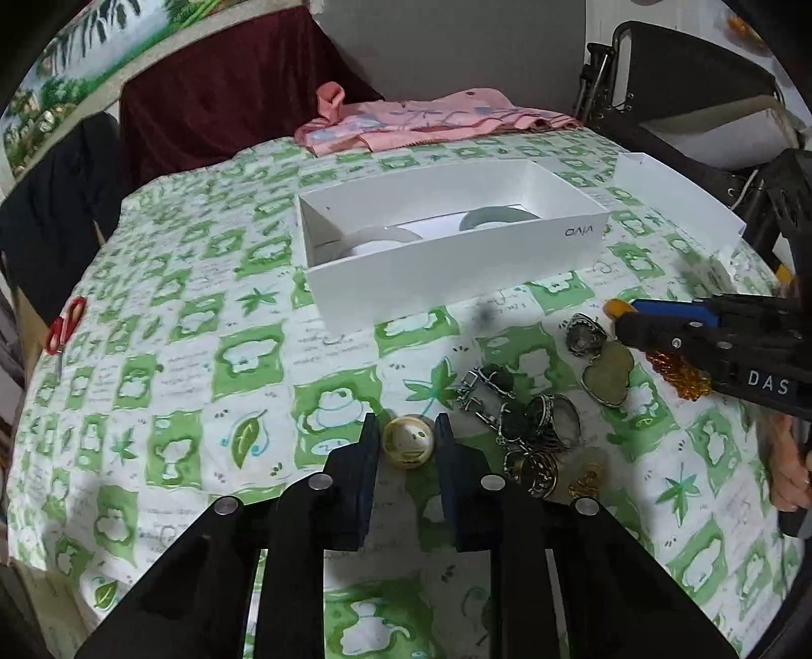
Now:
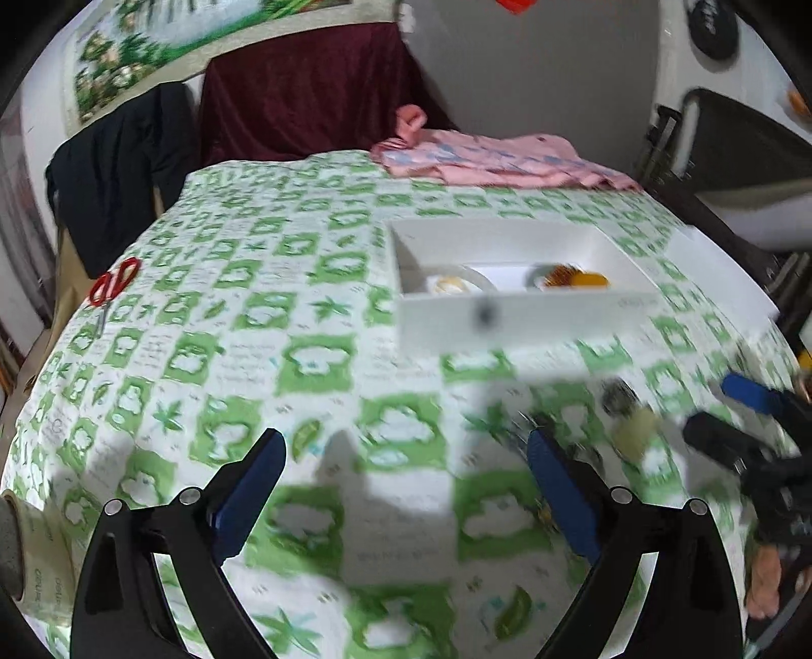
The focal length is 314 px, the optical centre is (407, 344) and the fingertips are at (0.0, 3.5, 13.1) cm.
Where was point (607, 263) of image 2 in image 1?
[549, 196]
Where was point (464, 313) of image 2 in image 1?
[385, 272]
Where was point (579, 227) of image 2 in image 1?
[512, 164]
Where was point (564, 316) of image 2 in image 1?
[503, 256]
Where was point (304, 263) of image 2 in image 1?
[231, 260]
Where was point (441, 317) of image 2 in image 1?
[360, 281]
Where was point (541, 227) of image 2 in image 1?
[468, 170]
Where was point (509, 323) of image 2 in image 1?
[441, 274]
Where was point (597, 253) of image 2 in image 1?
[537, 188]
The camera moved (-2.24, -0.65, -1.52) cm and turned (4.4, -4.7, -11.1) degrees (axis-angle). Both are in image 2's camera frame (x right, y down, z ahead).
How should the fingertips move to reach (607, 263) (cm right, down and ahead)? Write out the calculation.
In image 1: (549, 196)
Lens distortion: too large to triangulate
Estimated depth ≈ 21.7 cm
Right of the camera ≈ 16.6 cm
Down from the camera ≈ -6.8 cm
From the fingertips = (right, down, depth) - fingertips = (16.6, -6.8, 21.7) - (0.0, 3.5, 13.1) = (16.6, -10.3, 8.6) cm
Would closing now pinch that exact spot? no
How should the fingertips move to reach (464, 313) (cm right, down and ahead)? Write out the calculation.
In image 1: (385, 272)
Lens distortion: small
Corrected for the turn = (385, 272) rotated by (-4.4, 4.7, 11.1) degrees = (423, 297)
Disparity in x = 423 - 464 = -41 px
Pixels from centre = 423 - 407 = 16 px
Depth = (focal length · move right - pixels from centre · move ahead) / disparity = (314 · (-2.24) - 16 · (-1.52)) / (-41) = (-703.36 - (-24.32)) / (-41) = -679.04 / (-41) = 16.6 cm
Right of the camera = (x - centre x) · depth / focal length = (464 - 407) · 16.6 / 314 = 3.0 cm
Down from the camera = (y - centre y) · depth / focal length = (313 - 344) · 16.6 / 314 = -1.6 cm
From the fingertips = (right, down, depth) - fingertips = (3.0, -1.6, 16.6) - (0.0, 3.5, 13.1) = (3.0, -5.1, 3.5) cm
Would closing now pinch that exact spot? no
